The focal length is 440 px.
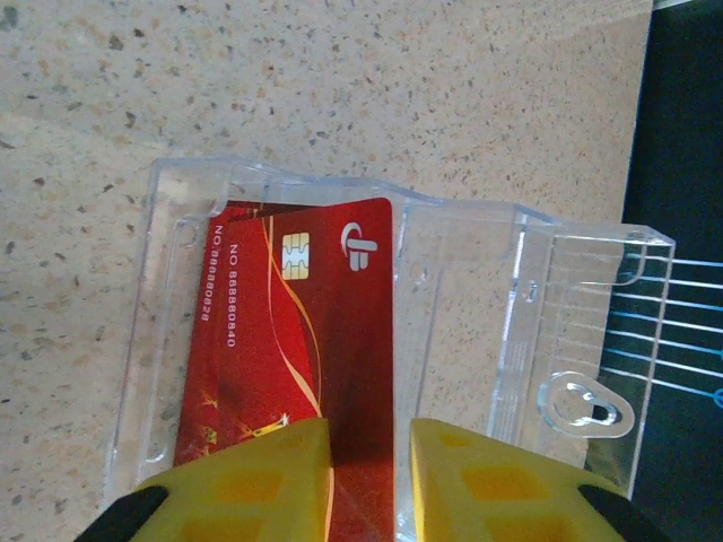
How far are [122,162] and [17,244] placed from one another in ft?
0.100

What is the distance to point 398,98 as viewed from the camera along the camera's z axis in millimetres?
177

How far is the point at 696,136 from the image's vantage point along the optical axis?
38.4cm

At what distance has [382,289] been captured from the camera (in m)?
0.087

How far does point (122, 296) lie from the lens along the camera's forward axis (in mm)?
116

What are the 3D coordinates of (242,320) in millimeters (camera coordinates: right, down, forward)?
(-30, 11, 111)

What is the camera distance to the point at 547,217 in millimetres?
282

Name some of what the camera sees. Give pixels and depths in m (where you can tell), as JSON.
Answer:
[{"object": "red card", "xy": [294, 326], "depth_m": 0.099}, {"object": "clear case", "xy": [475, 304]}]

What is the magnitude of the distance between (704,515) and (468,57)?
42.1 cm

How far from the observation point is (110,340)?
0.376 feet

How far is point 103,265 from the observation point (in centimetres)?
11.1

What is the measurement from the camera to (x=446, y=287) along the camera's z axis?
0.217 meters

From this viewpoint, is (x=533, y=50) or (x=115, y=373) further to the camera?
(x=533, y=50)

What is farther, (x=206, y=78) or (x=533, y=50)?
(x=533, y=50)

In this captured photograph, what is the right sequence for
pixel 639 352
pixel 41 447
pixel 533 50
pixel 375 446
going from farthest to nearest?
1. pixel 639 352
2. pixel 533 50
3. pixel 41 447
4. pixel 375 446

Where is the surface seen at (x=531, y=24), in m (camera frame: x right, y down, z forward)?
(0.093, -0.139, 0.242)

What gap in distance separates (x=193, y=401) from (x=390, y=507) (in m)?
0.065

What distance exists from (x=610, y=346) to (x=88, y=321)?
0.436 metres
